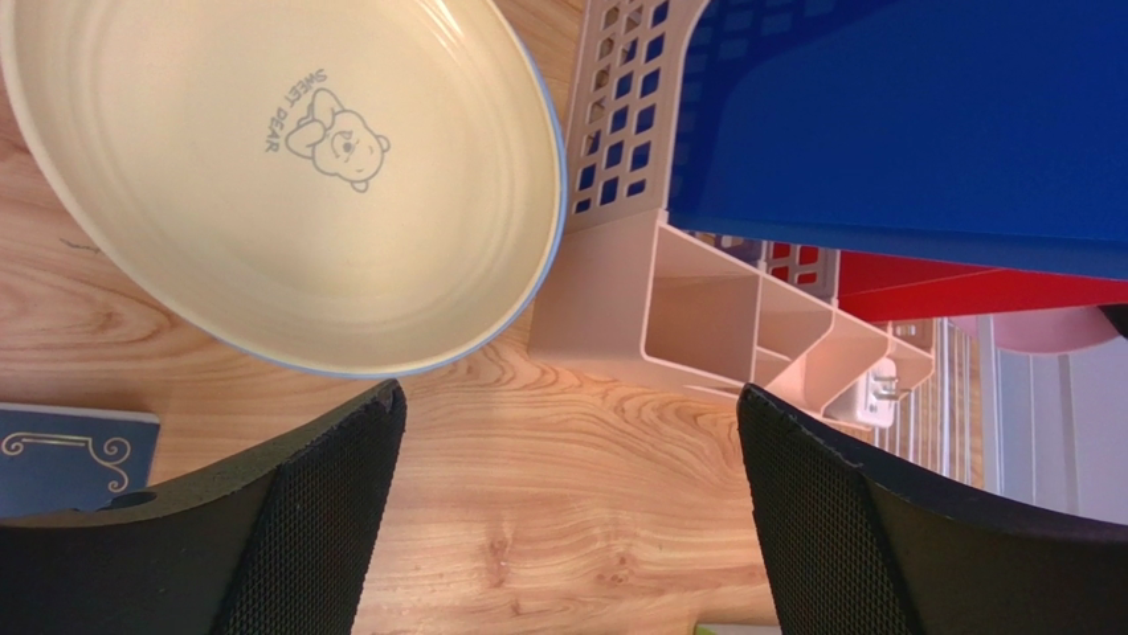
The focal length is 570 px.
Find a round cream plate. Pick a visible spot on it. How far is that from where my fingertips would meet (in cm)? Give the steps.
Where the fingertips would meet: at (568, 393), depth ≈ 14.9 cm
Round cream plate: at (295, 148), depth ≈ 22.8 cm
Forward = object depth − fingertip depth = 22.8 − 14.9 = 7.9 cm
Right of the fingertips ≈ -11.0 cm
Down from the fingertips ≈ -8.8 cm
Straight-line distance = √(forward² + right² + down²) = √(7.9² + (-11.0)² + (-8.8)²) = 16.2 cm
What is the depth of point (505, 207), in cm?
27.2
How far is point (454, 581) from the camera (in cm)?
28.3
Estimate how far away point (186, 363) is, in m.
0.22
